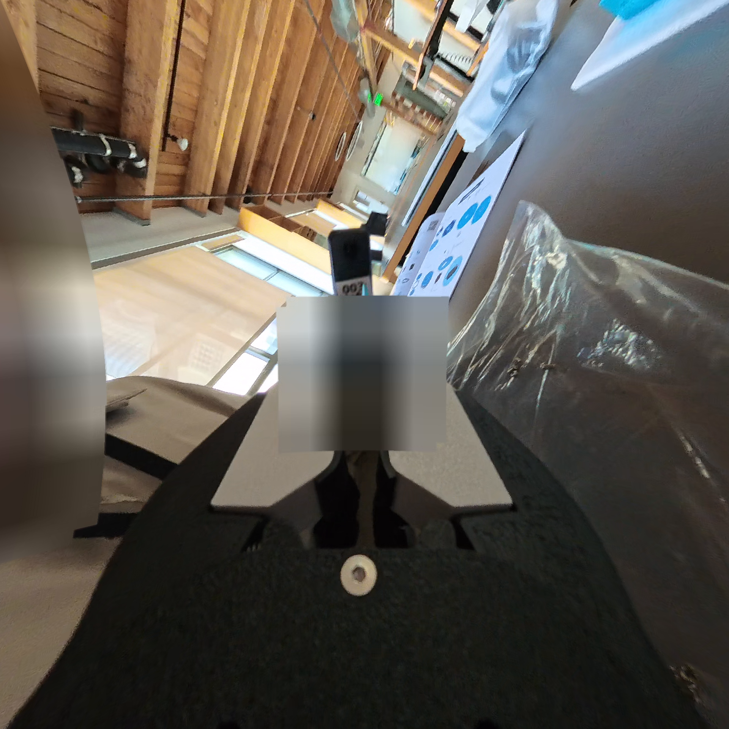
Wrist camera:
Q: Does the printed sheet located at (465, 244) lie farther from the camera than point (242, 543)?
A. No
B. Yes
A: B
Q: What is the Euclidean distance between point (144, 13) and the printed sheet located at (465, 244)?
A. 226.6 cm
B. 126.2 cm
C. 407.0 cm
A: C
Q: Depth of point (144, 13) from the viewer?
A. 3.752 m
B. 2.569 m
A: B
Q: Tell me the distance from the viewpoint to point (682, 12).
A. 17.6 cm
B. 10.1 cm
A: A
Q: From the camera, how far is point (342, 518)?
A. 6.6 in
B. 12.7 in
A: B
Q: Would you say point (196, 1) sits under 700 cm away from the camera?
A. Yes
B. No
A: A
